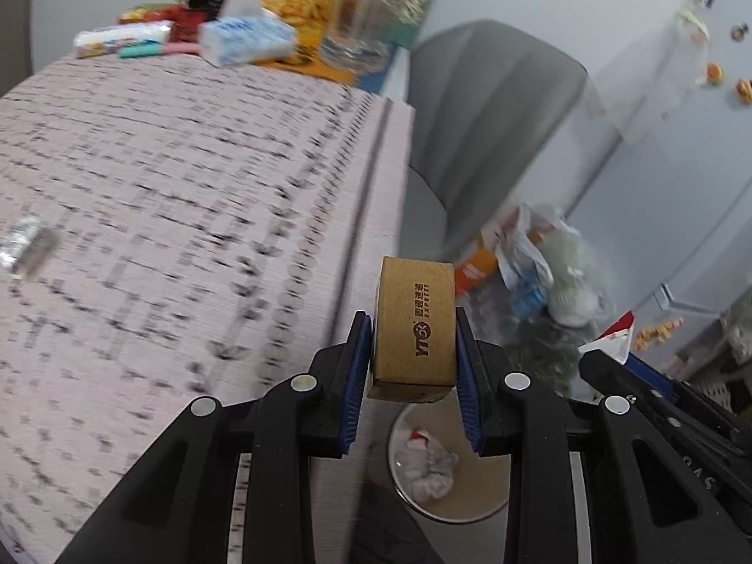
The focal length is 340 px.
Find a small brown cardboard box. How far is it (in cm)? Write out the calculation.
Position in the image: (415, 325)
Edge pixels: (375, 327), (455, 334)
Size in pixels = √((455 − 375)² + (334 − 327)²) = 80 px
Actual size ≈ 2.5 cm
Distance from the camera = focal length × actual size ÷ size in pixels = 340 × 2.5 ÷ 80 = 10.6 cm
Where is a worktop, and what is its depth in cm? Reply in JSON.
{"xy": [161, 191], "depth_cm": 21.1}
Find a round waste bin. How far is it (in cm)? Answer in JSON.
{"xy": [446, 476], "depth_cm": 57.0}
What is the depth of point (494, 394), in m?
0.075
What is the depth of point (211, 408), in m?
0.061
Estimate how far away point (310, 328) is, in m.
0.186
